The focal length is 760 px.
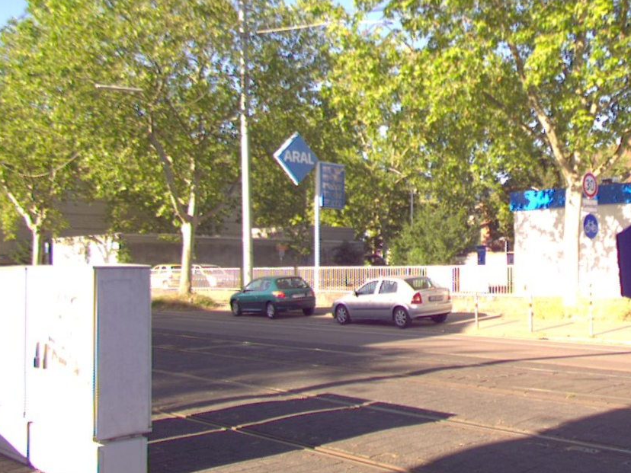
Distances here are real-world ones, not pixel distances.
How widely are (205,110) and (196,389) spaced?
27189mm

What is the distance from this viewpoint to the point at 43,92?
3050 centimetres

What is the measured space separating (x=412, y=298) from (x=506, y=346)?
578 centimetres

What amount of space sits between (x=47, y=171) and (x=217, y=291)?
496 inches

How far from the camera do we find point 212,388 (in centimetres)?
949

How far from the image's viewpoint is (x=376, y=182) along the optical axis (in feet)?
185

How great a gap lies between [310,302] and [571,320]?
9.72m

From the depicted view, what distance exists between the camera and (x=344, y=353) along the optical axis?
13.0 metres

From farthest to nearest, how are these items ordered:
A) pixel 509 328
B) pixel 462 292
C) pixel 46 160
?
1. pixel 46 160
2. pixel 462 292
3. pixel 509 328

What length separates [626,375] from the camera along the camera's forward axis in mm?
9162

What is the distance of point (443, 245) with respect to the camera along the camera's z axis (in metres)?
31.4

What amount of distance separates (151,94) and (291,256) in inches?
953

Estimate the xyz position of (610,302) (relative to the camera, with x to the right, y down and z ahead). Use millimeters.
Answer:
(8211, 1783, 20205)

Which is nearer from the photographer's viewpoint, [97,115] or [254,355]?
[254,355]

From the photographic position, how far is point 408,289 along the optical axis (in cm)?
2119

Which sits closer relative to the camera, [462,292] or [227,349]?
[227,349]

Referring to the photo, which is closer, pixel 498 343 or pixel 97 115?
pixel 498 343

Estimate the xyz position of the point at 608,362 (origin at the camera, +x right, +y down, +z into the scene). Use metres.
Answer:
(4.51, 1.90, 11.14)

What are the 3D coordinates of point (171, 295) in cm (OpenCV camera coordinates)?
(-700, 293, 4063)

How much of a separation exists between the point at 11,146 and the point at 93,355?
39234mm

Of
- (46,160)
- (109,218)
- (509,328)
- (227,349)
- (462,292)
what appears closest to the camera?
(227,349)

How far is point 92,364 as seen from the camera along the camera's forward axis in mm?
4963

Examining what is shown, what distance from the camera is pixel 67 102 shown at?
30.9 meters
